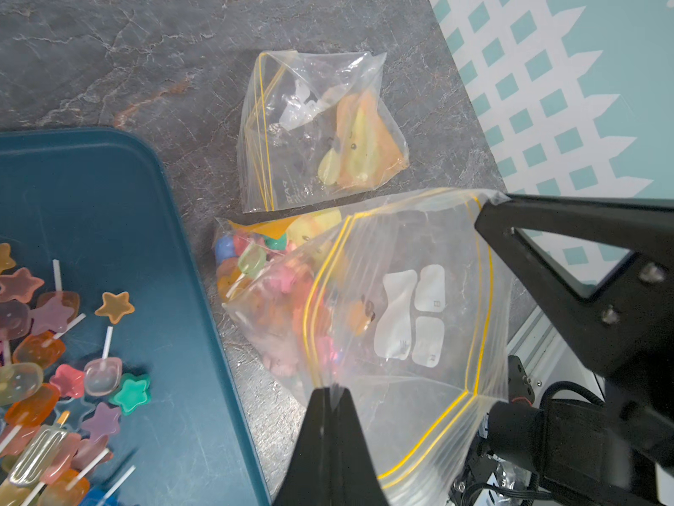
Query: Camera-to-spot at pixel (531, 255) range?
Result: About 145 millimetres.
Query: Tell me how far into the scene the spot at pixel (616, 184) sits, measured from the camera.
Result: About 437 millimetres.
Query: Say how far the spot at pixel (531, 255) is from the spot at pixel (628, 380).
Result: About 58 millimetres.
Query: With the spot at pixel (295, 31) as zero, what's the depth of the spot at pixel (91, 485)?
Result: About -147 millimetres.
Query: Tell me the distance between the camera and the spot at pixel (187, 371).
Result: About 218 millimetres.
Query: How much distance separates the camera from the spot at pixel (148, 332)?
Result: About 209 millimetres.
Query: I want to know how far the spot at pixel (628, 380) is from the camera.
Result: About 120 millimetres.
